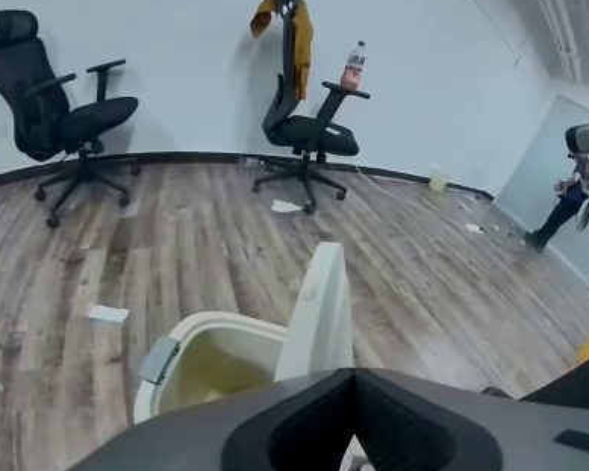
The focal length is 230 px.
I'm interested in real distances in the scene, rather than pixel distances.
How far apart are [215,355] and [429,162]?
2.948 meters

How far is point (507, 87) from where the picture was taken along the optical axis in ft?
6.259

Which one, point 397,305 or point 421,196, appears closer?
point 397,305

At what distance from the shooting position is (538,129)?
2.347 m

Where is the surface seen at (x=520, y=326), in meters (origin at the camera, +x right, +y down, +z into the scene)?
(1.335, 0.540, 0.888)

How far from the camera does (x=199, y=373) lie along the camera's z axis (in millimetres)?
344

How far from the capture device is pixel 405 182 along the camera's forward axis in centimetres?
242.9

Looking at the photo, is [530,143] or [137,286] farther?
[530,143]

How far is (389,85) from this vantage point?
173.2 centimetres

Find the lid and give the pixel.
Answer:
(318, 309)

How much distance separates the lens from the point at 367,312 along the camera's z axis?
2.869ft

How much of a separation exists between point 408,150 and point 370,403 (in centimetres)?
267.0

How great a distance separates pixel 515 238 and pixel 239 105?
3314mm

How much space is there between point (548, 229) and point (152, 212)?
15.478 feet

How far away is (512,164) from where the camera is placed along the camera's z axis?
9.200 feet

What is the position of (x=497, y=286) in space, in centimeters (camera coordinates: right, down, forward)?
(139.9, 34.4, 117.2)

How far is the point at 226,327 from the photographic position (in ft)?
1.099

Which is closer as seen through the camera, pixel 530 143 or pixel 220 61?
pixel 220 61
